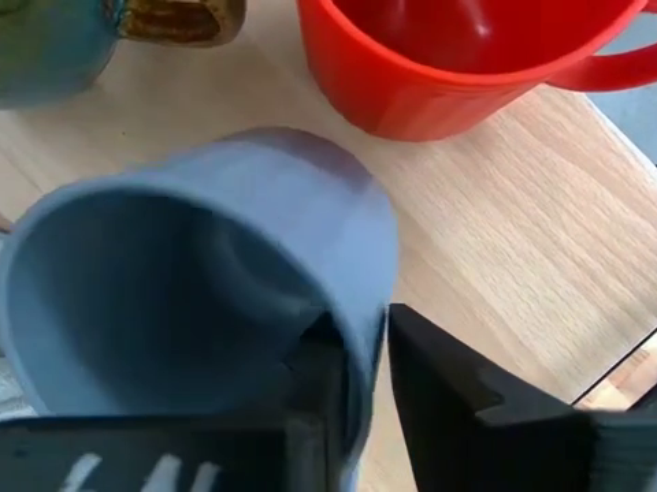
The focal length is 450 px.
1. in gripper-cam coordinates, is the glossy red mug at pixel (459,55) an up move or a down move?
up
2. Still short of the grey-blue mug at pixel (199,286) after the jaws advance 2cm straight ahead? (yes/no)
yes
3. how far is the glossy red mug at pixel (459,55) off the gripper centerline, left or right?
right: 4.1cm
4. Robot self-check: advance 4cm in gripper direction; still short of the glossy red mug at pixel (459,55)? (yes/no)
yes
5. How far do I need to slide sideways to line up with the grey-blue mug at pixel (199,286)?
left: 5.6cm
